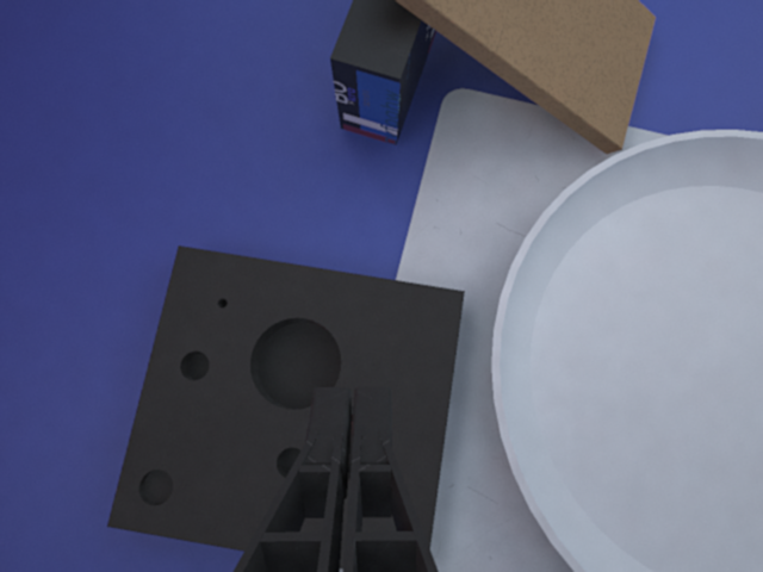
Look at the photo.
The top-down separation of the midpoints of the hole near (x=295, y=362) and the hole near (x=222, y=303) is 4.3 centimetres.
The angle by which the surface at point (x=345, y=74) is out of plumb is 0 deg.
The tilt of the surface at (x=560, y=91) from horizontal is 29 deg.
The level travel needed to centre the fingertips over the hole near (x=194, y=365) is 7.7 centimetres.
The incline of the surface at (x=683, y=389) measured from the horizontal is 0 deg.
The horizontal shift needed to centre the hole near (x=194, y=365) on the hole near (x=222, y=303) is 3.0 centimetres.
